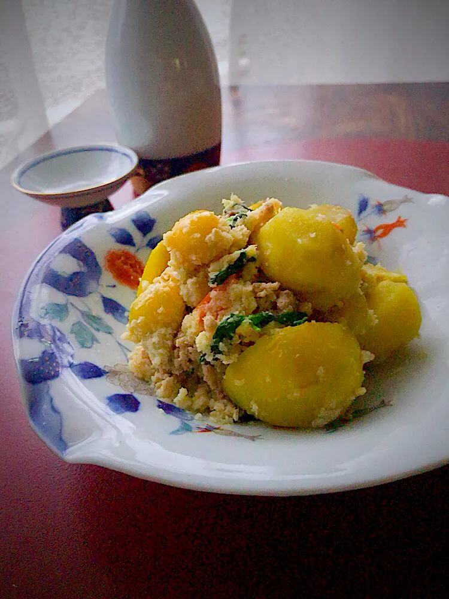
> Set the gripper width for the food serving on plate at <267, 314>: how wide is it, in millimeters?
111
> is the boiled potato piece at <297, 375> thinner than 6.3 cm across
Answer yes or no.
yes
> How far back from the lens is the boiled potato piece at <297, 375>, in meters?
0.250
